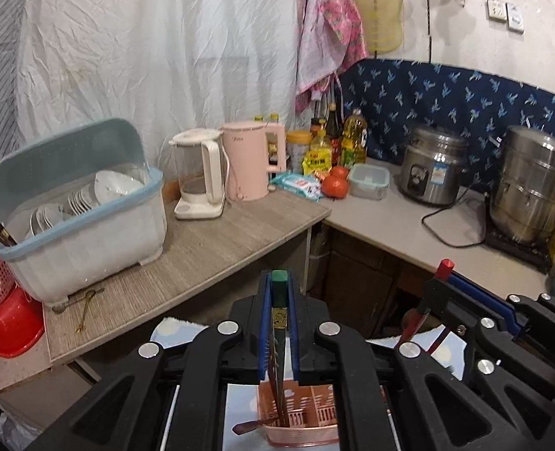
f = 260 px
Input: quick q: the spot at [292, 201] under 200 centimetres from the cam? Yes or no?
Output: yes
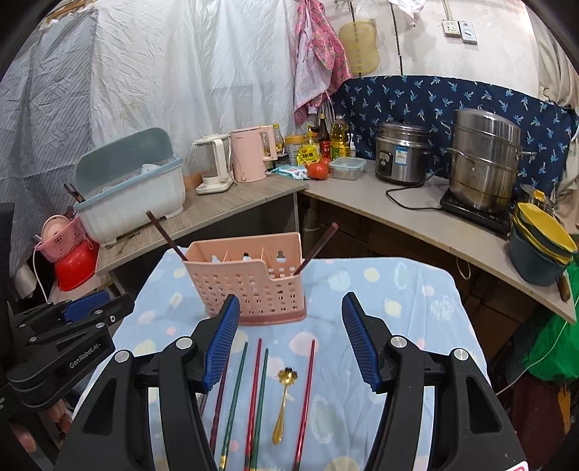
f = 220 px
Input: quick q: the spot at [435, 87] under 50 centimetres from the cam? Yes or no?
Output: no
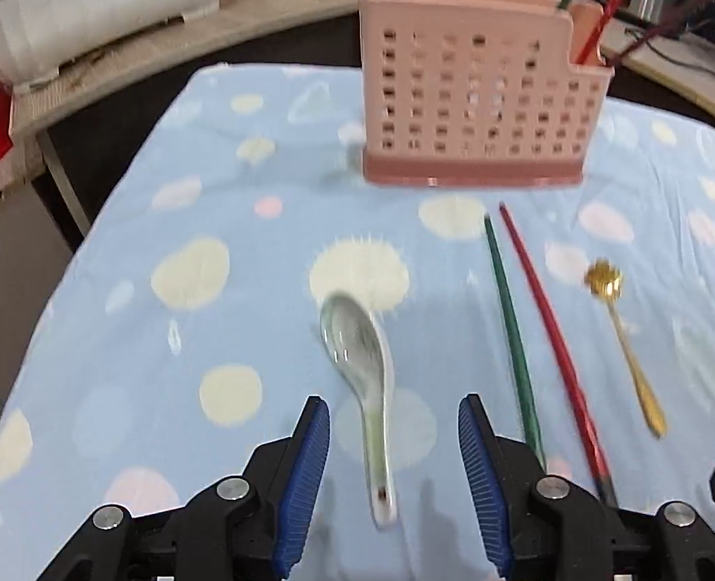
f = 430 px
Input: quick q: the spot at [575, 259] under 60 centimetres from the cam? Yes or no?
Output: yes
